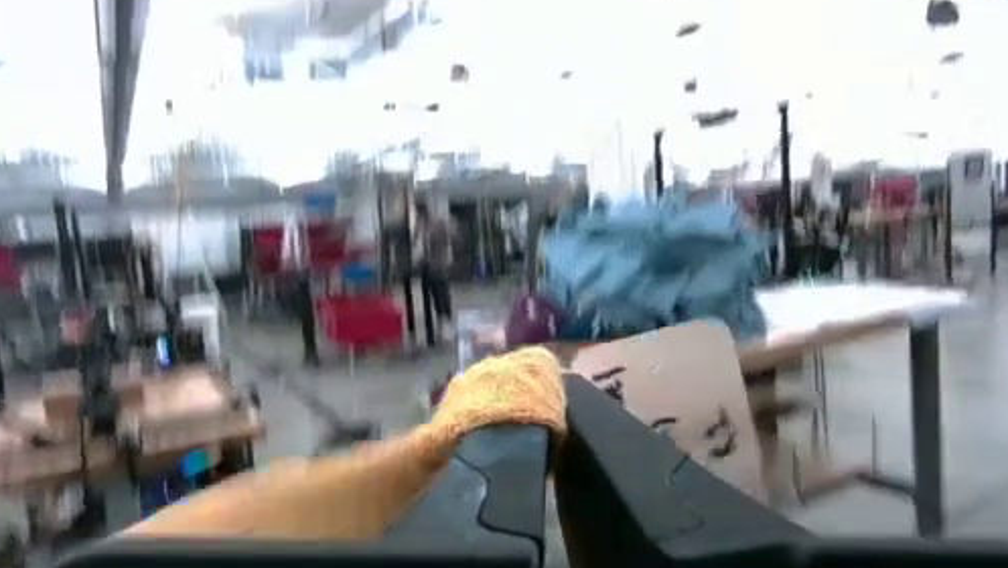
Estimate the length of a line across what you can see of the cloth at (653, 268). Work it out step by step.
Actual size: about 58.9 cm
Edges: (544, 270), (763, 268)
Size in the image = sqrt((763 - 544)^2 + (270 - 268)^2) = 219 px
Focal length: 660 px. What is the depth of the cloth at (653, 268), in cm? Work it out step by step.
Depth = focal length * actual size / size in the image = 660 * 58.9 / 219 = 177.5 cm
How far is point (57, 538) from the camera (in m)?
2.872
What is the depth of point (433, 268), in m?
5.596
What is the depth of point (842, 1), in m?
4.550
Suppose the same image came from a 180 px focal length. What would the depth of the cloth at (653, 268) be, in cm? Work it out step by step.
Depth = focal length * actual size / size in the image = 180 * 58.9 / 219 = 48.4 cm
